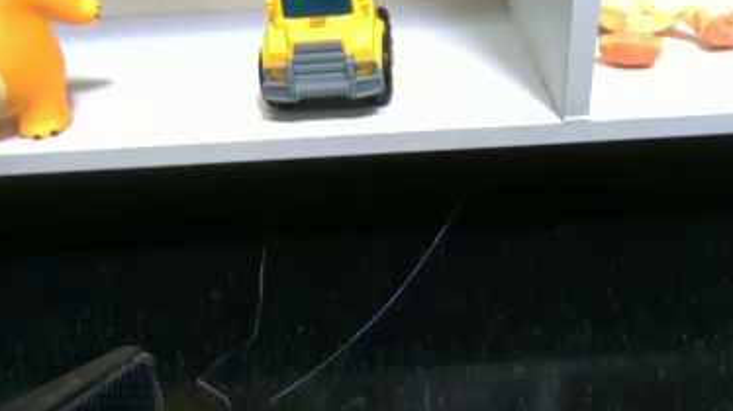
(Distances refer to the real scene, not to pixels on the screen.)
Input: I'm wondering how far the spot at pixel 126,10 is from the spot at pixel 410,300. Round it.
Output: Estimated: 0.30 meters.
Input: Any idea how far the spot at pixel 536,314 is from the spot at pixel 320,192? Round it.
Output: Best guess: 0.17 meters.
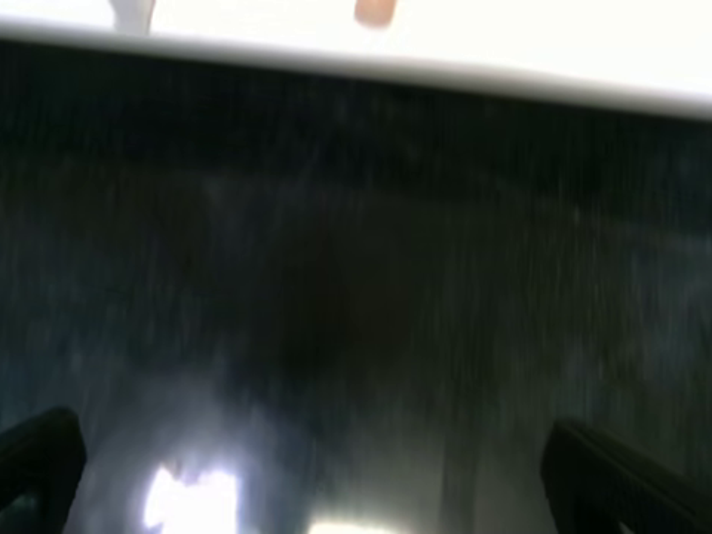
Input: I'm wondering how far the spot at pixel 165,104 is from the spot at pixel 484,60. Round it.
Output: Estimated: 0.18 meters.
Input: Any idea how far the spot at pixel 466,417 is from the spot at pixel 304,325? Round it.
Output: Best guess: 0.10 meters.
